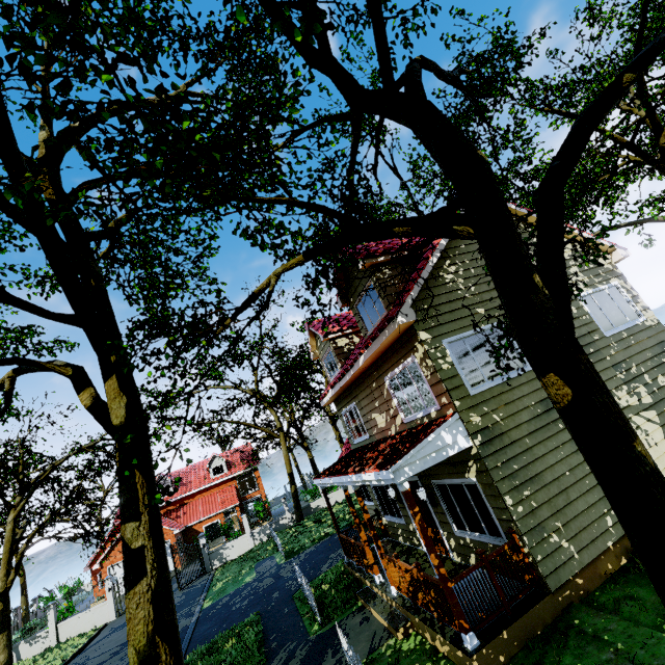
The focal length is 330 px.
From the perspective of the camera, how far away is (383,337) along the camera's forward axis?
326 inches

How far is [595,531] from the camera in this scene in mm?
6816

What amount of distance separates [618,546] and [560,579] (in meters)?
1.70

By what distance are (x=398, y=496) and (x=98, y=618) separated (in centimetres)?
2514

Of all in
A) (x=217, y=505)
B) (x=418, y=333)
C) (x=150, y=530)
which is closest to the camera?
(x=150, y=530)

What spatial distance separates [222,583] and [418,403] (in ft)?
62.0

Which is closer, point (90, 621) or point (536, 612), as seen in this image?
point (536, 612)

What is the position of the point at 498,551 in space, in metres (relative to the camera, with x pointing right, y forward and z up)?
(3.18, 6.38, -4.19)

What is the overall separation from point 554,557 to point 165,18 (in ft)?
38.6

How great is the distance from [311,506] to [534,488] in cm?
2479

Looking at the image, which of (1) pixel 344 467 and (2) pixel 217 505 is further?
(2) pixel 217 505

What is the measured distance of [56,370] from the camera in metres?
7.51

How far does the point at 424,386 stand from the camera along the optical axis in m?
8.20

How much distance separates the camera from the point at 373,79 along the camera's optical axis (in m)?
26.0

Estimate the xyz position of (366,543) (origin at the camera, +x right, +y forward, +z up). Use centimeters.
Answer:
(100, 980, -624)

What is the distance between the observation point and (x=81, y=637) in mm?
21234

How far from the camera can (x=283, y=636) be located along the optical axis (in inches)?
389

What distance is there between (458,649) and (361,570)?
581 cm

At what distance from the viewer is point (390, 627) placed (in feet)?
25.2

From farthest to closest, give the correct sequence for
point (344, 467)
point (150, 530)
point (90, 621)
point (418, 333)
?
point (90, 621), point (344, 467), point (418, 333), point (150, 530)

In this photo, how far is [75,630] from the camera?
2175cm

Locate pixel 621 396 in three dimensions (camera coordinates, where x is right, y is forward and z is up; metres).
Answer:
(7.40, 8.50, -1.63)

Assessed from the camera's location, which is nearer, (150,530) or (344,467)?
(150,530)
